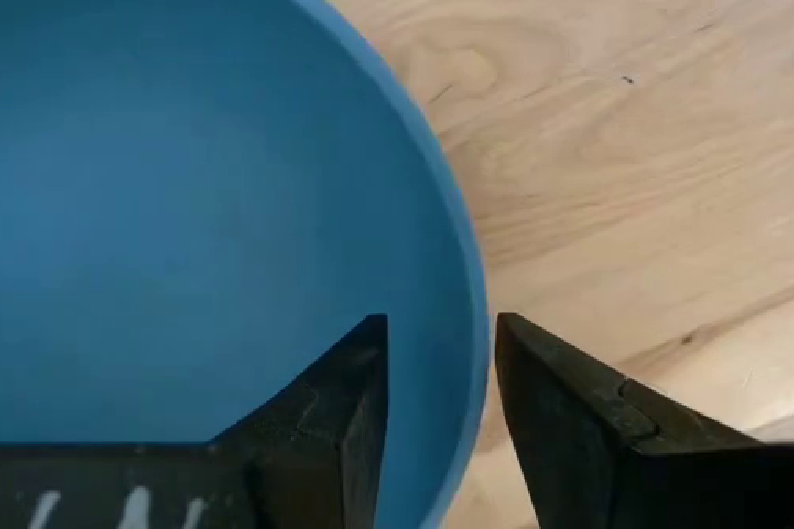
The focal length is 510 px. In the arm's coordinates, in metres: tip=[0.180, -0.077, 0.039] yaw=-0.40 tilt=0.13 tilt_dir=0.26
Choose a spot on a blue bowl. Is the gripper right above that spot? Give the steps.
Blue bowl: pixel (126, 199)
Where the gripper would land: (425, 298)
Offset right in the picture ≈ -0.082 m
Offset up in the picture ≈ 0.024 m
Picture right, in the arm's axes = (cos(yaw), sin(yaw)) = (cos(-0.40), sin(-0.40)) = (0.921, -0.389)
Picture up, in the arm's axes = (-sin(yaw), cos(yaw)) = (0.389, 0.921)
Move = offset right × picture right + offset up × picture up = -0.082 × (0.921, -0.389) + 0.024 × (0.389, 0.921) = (-0.066, 0.054) m
New position = tip + move = (0.180, -0.077) + (-0.066, 0.054) = (0.114, -0.023) m
Distance to move = √((-0.066)² + 0.054²) = 0.085 m
Lined up (within 0.02 m)? 0.085 ≥ 0.02, so no
